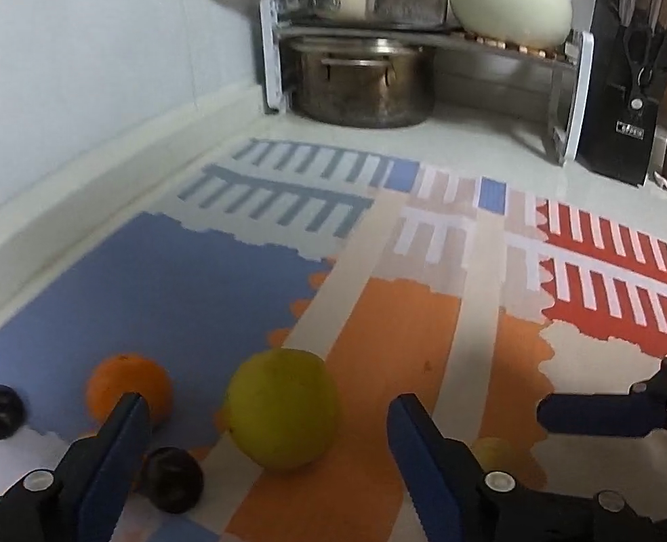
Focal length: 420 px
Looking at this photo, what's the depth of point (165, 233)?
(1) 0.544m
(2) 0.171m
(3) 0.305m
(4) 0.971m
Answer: (3) 0.305m
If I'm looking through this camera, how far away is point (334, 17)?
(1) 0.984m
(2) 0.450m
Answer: (2) 0.450m
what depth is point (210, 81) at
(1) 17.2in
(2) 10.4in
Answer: (1) 17.2in
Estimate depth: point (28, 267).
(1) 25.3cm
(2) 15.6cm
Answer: (1) 25.3cm
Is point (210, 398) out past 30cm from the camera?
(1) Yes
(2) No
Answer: (2) No
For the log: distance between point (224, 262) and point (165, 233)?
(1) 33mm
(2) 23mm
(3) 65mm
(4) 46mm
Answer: (3) 65mm
